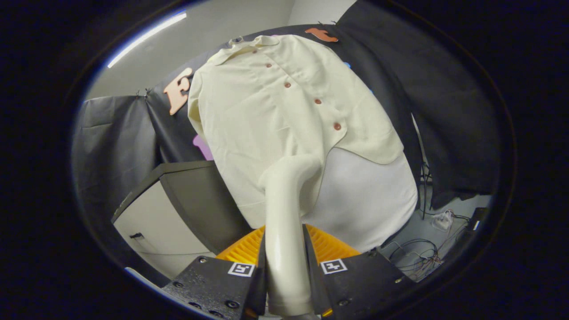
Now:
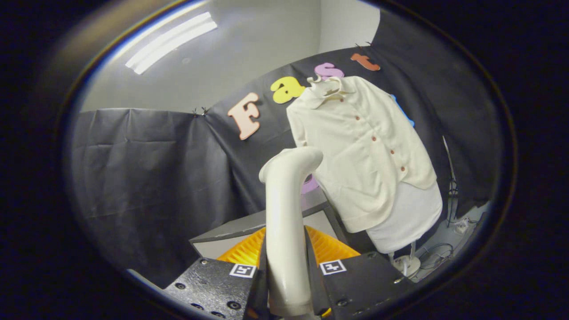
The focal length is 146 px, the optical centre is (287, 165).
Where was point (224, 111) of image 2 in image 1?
[161, 89]
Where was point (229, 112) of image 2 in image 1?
[165, 89]
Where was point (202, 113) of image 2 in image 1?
[144, 94]
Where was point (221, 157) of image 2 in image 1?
[151, 135]
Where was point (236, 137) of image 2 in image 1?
[167, 113]
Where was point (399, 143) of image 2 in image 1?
[333, 92]
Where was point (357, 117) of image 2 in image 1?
[268, 65]
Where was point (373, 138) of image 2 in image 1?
[286, 85]
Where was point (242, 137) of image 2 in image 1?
[171, 112]
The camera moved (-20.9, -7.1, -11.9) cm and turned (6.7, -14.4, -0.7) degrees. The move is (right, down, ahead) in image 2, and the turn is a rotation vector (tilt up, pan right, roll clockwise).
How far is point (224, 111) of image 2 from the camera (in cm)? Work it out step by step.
In image 1: (161, 89)
Lens distortion: too large to triangulate
Depth by eye ≈ 97.7 cm
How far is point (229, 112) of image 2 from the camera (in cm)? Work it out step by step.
In image 1: (165, 89)
Lens distortion: too large to triangulate
Depth by eye ≈ 95.4 cm
